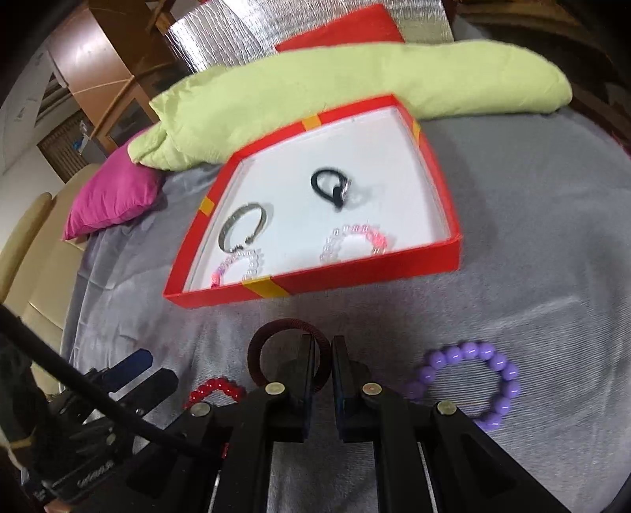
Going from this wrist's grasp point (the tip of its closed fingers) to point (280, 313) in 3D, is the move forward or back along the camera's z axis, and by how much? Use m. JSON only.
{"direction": "forward", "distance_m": 0.041}

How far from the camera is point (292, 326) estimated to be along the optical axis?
13.2 cm

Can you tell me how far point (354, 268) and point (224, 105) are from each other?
0.350 metres

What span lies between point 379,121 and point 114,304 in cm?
52.8

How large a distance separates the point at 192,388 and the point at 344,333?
134mm

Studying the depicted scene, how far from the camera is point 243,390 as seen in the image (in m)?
0.146

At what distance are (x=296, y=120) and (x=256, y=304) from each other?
274 mm

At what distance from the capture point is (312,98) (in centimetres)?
27.3

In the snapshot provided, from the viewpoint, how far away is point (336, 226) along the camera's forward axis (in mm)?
187

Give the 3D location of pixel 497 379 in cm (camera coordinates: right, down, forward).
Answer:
(9.1, 5.2, 9.2)

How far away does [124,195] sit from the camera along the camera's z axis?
0.416 meters

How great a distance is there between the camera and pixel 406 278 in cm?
14.4

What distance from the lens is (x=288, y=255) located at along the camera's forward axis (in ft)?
0.636

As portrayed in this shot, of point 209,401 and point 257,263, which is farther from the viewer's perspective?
point 257,263

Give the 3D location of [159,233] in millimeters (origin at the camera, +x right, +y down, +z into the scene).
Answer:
(-315, -87, 395)

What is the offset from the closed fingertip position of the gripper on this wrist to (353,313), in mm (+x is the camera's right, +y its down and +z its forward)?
(20, -14, 18)

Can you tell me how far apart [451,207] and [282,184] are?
0.636 feet

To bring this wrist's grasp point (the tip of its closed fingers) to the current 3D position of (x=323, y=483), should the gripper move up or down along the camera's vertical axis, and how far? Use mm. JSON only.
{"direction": "down", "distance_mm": 76}

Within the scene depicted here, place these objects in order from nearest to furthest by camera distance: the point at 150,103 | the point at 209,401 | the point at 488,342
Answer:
the point at 488,342, the point at 209,401, the point at 150,103

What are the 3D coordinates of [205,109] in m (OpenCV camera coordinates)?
(-0.190, -0.280, 0.297)

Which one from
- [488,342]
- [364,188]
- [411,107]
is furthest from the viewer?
[411,107]

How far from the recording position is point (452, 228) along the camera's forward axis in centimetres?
12.0

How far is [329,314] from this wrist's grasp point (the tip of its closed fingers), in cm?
2.9

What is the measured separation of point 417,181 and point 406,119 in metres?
0.099

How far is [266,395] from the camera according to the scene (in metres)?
0.073

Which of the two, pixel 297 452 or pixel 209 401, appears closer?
pixel 297 452

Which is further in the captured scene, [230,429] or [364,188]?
[364,188]
